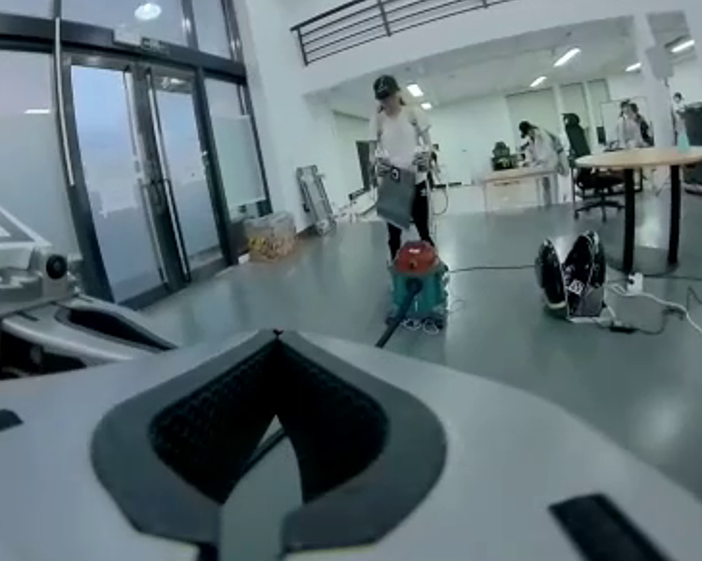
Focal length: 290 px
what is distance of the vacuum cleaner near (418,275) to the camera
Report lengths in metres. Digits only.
1.72
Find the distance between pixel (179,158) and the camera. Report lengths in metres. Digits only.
2.50
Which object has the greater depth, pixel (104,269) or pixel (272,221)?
pixel (272,221)
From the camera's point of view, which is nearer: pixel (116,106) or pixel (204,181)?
pixel (116,106)
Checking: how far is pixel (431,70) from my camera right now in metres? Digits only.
4.11
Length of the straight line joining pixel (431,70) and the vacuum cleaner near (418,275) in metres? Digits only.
4.28
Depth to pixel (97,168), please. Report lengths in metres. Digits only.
1.71
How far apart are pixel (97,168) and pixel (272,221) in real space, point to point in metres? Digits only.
2.03
